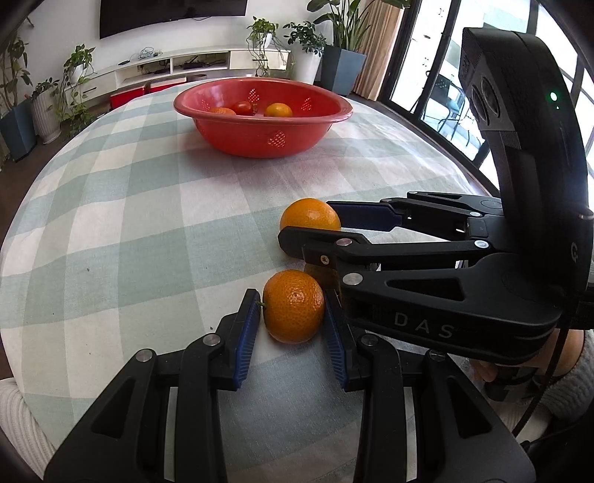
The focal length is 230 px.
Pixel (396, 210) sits 134 mm from the camera.
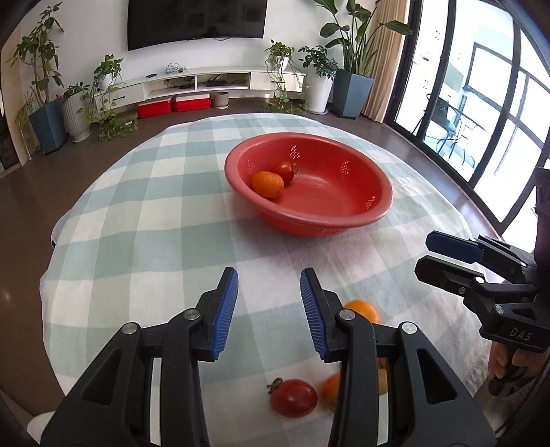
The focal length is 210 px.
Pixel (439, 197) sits 339 mm from the camera.
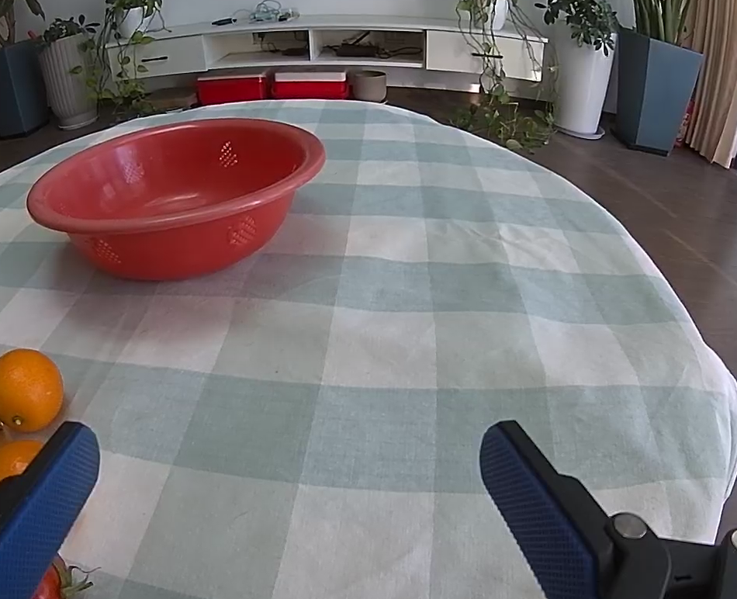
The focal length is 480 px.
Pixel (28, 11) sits 1752 mm from the camera.
